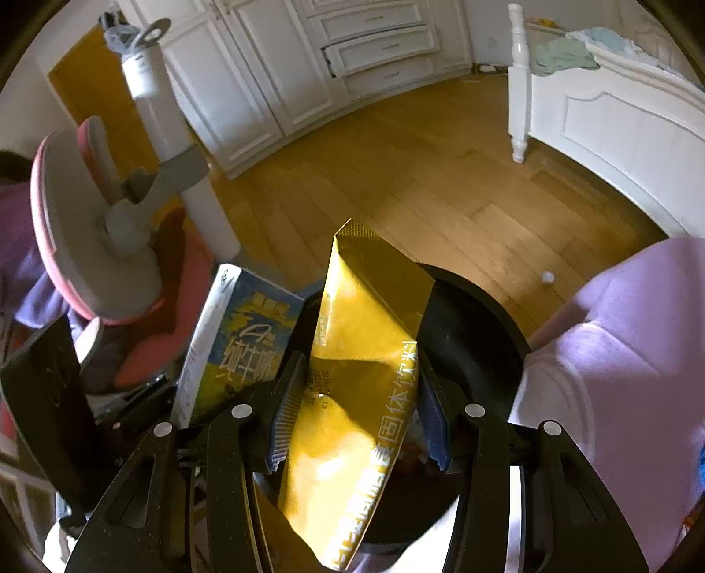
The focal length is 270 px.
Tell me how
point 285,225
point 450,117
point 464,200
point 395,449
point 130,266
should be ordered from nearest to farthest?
1. point 395,449
2. point 130,266
3. point 464,200
4. point 285,225
5. point 450,117

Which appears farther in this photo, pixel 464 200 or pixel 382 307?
pixel 464 200

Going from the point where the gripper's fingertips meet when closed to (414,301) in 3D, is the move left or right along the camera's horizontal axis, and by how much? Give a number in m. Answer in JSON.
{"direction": "right", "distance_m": 0.024}

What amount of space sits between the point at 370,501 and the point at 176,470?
0.219ft

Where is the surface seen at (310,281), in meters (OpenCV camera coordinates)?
(-0.145, -0.041, 0.907)

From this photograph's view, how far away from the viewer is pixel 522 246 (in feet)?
2.45

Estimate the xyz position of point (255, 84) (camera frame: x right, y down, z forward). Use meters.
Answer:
(-0.572, -1.213, 1.167)

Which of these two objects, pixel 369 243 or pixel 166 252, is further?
pixel 166 252

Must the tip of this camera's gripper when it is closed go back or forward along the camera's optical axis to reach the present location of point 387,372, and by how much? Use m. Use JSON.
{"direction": "back", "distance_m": 0.028}

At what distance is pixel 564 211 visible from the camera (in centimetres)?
75.6

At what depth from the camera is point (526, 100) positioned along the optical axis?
0.67m

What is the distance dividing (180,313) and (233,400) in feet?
1.39

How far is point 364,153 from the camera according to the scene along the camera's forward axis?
1244 mm

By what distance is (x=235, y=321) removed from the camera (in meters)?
0.14

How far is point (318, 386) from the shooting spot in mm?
109

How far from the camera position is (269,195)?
1292 mm

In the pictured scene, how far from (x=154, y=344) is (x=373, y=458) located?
516 mm

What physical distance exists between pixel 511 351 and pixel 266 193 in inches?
54.14

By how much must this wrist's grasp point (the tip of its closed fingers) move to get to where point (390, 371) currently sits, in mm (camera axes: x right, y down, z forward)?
(13, -7, -28)

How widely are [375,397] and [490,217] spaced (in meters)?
0.92

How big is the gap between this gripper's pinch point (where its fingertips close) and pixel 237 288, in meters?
0.08

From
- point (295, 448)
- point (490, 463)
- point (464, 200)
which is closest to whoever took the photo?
point (490, 463)

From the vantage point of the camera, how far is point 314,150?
4.599 feet

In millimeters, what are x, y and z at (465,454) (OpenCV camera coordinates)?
(31, 45, 63)

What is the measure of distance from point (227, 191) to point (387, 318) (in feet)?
5.67

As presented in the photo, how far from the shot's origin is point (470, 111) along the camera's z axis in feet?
4.10

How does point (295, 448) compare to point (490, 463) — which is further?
point (295, 448)
